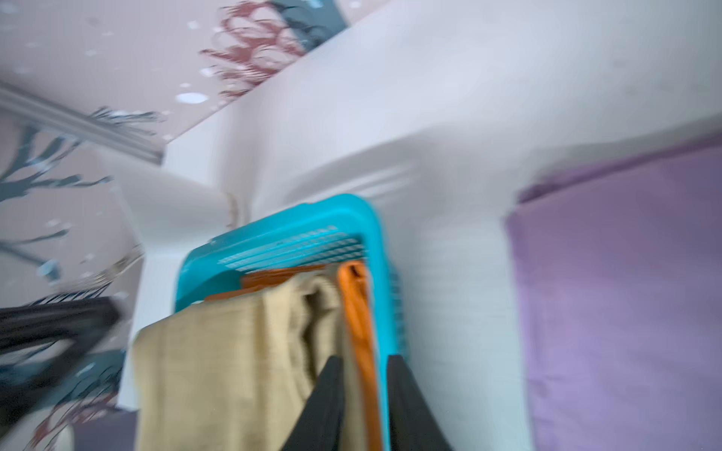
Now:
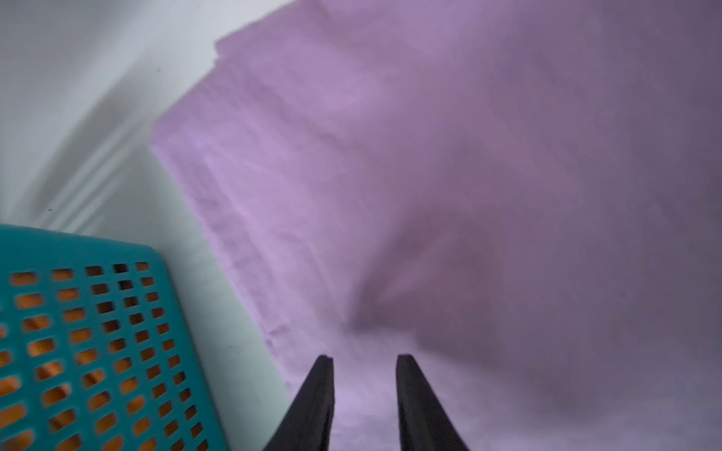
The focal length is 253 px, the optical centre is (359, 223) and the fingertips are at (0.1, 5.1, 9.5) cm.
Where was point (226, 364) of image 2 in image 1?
[433, 374]
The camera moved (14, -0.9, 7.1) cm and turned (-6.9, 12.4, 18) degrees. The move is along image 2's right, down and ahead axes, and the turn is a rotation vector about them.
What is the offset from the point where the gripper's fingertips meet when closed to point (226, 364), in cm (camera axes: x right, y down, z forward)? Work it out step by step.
Same point in image 1: (433, 374)
Lens distortion: small
With the camera's turn undone = (433, 374) rotated by (6.9, -12.4, -18) degrees = (408, 311)
Disparity in x = 408 − 226 = 182 px
Pixels from centre = 408 − 359 = 49 px
Depth = (focal length × move right − pixels from centre × move ahead) ÷ disparity = (253 × 14 − 49 × 7.1) ÷ 182 = (3542 − 347.9) ÷ 182 = 3194.1 ÷ 182 = 17.6 cm
Right of the camera ≈ -9.3 cm
Down from the camera ≈ 9.2 cm
From the fingertips = (right, down, depth) − fingertips = (-9.3, 9.2, 17.6) − (0.1, 5.1, 9.5) = (-9.4, 4.1, 8.1) cm
Between the fingers? no
